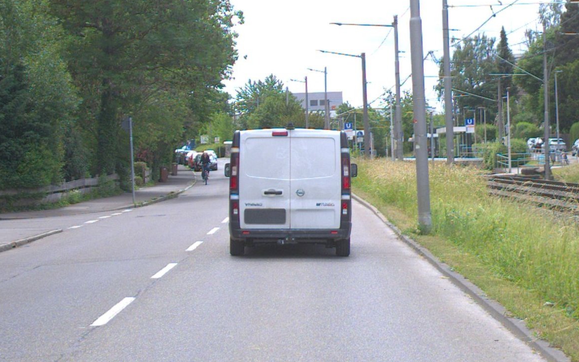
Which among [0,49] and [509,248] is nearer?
[509,248]

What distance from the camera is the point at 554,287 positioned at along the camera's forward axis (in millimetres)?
17171

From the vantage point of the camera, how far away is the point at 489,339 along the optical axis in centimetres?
1444

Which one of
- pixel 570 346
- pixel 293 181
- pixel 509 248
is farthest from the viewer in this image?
pixel 293 181

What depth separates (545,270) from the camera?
59.4 ft

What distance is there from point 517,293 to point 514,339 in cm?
324

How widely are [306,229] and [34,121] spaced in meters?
31.7

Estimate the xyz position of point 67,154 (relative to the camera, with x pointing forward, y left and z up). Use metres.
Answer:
(56.17, 7.29, 0.87)

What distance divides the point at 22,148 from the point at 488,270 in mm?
34778

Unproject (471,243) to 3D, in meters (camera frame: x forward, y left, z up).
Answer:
(26.21, -2.80, -0.95)

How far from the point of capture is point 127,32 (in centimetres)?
7085

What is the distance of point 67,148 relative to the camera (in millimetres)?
55765

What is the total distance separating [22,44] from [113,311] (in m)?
40.4

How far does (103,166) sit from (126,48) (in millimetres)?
7282

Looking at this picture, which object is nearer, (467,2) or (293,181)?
(293,181)

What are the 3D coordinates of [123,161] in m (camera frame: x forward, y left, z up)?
(71.38, 6.95, 0.84)

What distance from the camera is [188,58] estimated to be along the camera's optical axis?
71.5 m

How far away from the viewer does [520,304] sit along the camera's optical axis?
54.2ft

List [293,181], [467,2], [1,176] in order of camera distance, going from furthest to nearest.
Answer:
[467,2]
[1,176]
[293,181]

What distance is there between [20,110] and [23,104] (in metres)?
0.20

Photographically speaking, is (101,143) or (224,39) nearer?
(101,143)

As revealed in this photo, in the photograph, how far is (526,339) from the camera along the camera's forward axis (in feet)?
47.2

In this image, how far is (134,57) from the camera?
70.2 meters
